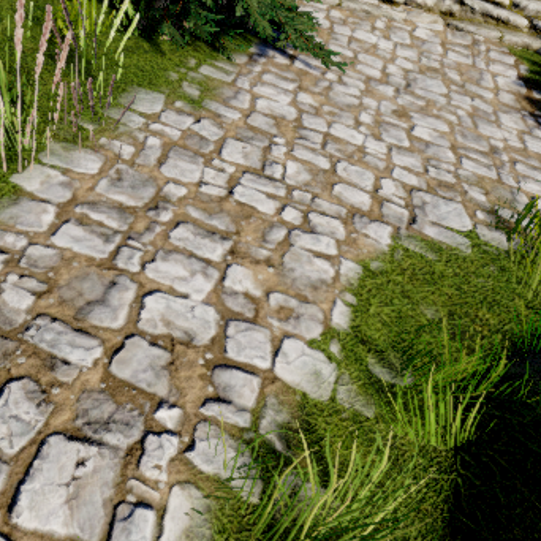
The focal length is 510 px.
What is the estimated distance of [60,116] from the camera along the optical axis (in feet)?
12.1

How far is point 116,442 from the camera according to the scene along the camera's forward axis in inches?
85.9

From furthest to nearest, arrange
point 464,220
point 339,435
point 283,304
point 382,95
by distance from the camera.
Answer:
point 382,95, point 464,220, point 283,304, point 339,435

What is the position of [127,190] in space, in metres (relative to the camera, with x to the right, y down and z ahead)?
(-0.99, -0.56, 3.34)

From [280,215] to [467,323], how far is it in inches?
55.5

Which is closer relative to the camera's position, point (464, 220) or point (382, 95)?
point (464, 220)

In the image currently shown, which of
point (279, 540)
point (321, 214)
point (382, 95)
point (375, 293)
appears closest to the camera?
point (279, 540)

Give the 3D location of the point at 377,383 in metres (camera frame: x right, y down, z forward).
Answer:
(0.56, 0.58, 2.97)

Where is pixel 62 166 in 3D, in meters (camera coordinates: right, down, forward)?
(-1.44, -0.72, 3.31)

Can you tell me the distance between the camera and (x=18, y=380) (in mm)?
2238

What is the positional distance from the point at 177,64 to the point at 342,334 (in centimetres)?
329

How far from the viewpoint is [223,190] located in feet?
12.0

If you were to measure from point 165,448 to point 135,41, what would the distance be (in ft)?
13.9

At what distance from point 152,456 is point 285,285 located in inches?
52.6

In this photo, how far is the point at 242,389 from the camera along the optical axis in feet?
8.42

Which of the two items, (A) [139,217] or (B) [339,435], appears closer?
(B) [339,435]

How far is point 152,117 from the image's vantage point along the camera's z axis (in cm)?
403

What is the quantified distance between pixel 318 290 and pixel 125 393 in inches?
54.6

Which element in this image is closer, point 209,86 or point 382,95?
point 209,86

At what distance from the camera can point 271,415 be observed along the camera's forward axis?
102 inches

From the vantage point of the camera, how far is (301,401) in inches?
107

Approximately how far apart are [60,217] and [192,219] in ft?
2.75

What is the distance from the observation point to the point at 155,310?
2.73 meters
